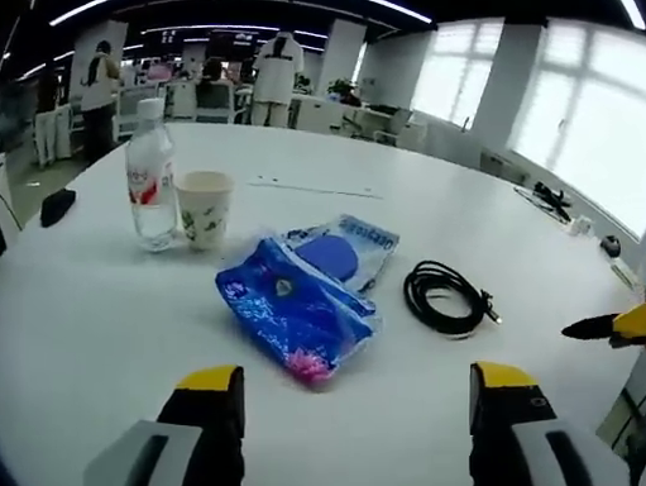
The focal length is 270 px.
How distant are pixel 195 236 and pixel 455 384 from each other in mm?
323

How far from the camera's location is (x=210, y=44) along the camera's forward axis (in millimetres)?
2260

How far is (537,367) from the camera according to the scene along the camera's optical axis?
0.724 feet

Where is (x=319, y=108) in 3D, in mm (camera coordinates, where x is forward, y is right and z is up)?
(2904, -83, 1604)

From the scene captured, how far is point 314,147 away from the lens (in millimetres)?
806

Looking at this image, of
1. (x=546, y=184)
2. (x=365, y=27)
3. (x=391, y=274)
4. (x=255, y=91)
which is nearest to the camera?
(x=391, y=274)

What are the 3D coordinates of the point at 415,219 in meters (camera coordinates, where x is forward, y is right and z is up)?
(0.494, 0.178, 0.046)

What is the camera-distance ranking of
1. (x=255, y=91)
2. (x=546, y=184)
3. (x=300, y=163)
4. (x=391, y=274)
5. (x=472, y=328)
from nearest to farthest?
(x=472, y=328)
(x=391, y=274)
(x=300, y=163)
(x=546, y=184)
(x=255, y=91)

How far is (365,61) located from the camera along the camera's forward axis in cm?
573.8

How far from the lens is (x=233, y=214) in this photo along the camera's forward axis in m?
0.39

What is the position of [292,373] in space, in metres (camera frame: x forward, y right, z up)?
(0.201, -0.028, -0.107)

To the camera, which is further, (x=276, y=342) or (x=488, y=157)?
(x=488, y=157)

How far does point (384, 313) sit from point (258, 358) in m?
0.14

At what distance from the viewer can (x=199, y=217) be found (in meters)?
0.28

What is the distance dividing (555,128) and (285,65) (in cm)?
267.9

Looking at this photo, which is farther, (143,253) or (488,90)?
(488,90)

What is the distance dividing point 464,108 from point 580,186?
2.05 meters

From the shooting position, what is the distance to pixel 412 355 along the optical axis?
0.764 ft

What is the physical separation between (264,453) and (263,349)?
3.64 inches

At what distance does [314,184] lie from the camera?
0.55 metres

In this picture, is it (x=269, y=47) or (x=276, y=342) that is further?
(x=269, y=47)

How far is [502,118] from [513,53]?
0.90m

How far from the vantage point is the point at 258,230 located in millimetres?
366
